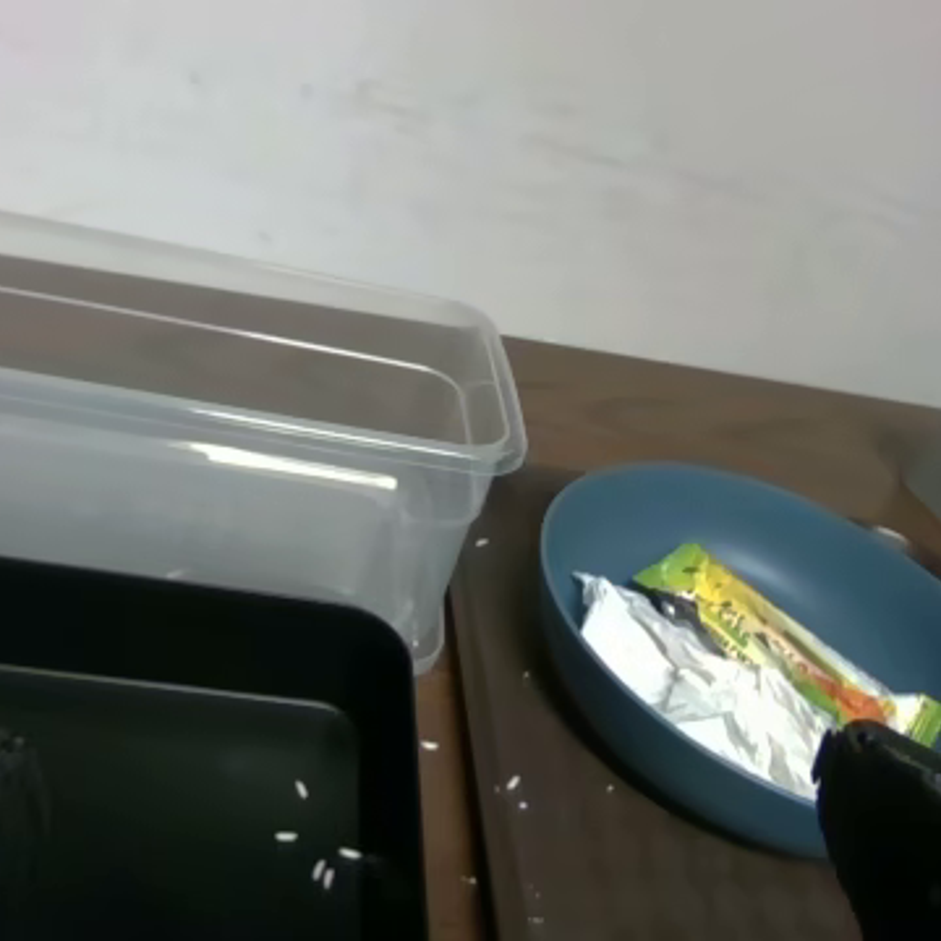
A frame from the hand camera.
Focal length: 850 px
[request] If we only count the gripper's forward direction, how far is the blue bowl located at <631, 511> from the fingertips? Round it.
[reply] 11 in.
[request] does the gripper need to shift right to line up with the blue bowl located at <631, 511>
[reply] yes
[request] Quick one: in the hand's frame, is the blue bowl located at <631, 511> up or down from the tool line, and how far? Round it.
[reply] 5 in down.
